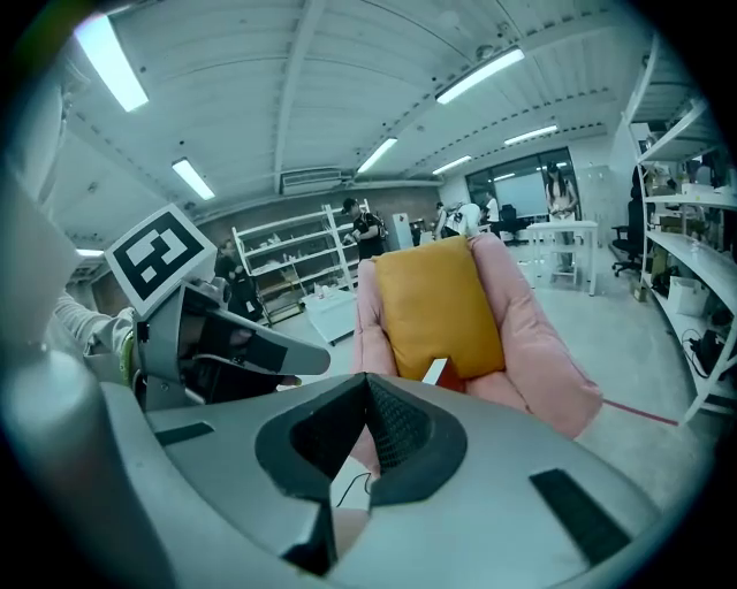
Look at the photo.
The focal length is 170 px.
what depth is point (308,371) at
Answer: 4.5 inches
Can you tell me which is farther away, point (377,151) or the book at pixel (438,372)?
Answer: point (377,151)
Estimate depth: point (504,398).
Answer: 14.4 inches
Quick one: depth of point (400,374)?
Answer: 20.2 inches
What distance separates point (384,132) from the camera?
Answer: 93.8 inches
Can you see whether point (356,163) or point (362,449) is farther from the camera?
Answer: point (356,163)
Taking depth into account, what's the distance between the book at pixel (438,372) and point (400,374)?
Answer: 5.3 inches
